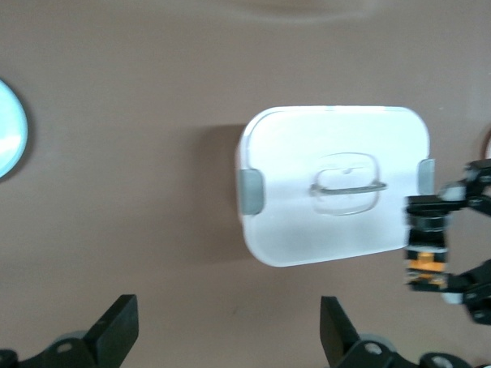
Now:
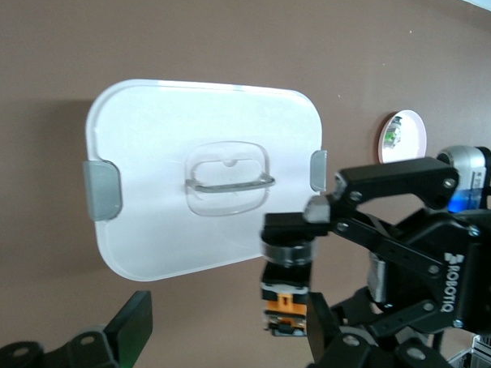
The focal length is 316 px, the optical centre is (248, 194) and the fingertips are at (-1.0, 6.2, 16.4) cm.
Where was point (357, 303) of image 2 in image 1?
[484, 270]
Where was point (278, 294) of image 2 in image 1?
[421, 253]
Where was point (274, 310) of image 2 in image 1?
[415, 268]
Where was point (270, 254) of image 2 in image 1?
[413, 223]
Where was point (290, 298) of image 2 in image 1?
[431, 257]
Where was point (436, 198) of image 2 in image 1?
out of view
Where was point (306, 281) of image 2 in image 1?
[443, 244]
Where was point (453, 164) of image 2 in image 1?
out of view
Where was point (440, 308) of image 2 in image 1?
out of view
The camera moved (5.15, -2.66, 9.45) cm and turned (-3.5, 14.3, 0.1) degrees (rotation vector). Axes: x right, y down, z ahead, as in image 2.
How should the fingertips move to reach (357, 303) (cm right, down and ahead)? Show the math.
In image 1: (484, 270)
Lens distortion: small
With the camera's turn undone = (484, 270) rotated by (3.5, -14.3, -0.1) degrees = (377, 241)
Shift in y = 241 - 303 = -62 px
Pixels from centre = 241 - 194 = 47 px
Depth = (focal length * move down - pixels from centre * move ahead) / shift = (316 * (-2.66) - 47 * 9.45) / (-62) = (-840.56 - 444.15) / (-62) = -1284.71 / (-62) = 20.7 cm
Right of the camera = (x - centre x) * depth / focal length = (357 - 248) * 20.7 / 316 = 7.1 cm
Down from the camera = (y - centre y) * depth / focal length = (303 - 194) * 20.7 / 316 = 7.1 cm
Offset = (right, down, depth) - fingertips = (7.1, 7.1, 20.7) - (-1.0, 6.2, 16.4) = (8.1, 0.9, 4.3) cm
If I closed now, would that point be between the fingertips? no
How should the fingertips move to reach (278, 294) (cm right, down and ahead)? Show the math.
In image 1: (421, 253)
Lens distortion: small
With the camera's turn undone = (421, 253) rotated by (3.5, -14.3, -0.1) degrees = (328, 228)
Shift in y = 228 - 294 = -66 px
Pixels from centre = 228 - 194 = 34 px
Depth = (focal length * move down - pixels from centre * move ahead) / shift = (316 * (-2.66) - 34 * 9.45) / (-66) = (-840.56 - 321.3) / (-66) = -1161.86 / (-66) = 17.6 cm
Right of the camera = (x - centre x) * depth / focal length = (278 - 248) * 17.6 / 316 = 1.7 cm
Down from the camera = (y - centre y) * depth / focal length = (294 - 194) * 17.6 / 316 = 5.6 cm
Offset = (right, down, depth) - fingertips = (1.7, 5.6, 17.6) - (-1.0, 6.2, 16.4) = (2.7, -0.6, 1.2) cm
If I closed now, would that point be between the fingertips? maybe
